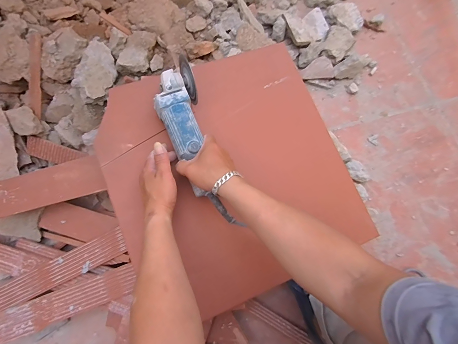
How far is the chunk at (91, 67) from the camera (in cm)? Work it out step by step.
Endpoints: (108, 47), (82, 100)
Actual span ~ 12.9 cm
Apparent span = sqrt((108 - 82)**2 + (100 - 47)**2) = 59 px
Focal length ~ 260 px
Depth = focal length * actual span / apparent span = 260 * 12.9 / 59 = 56.8 cm
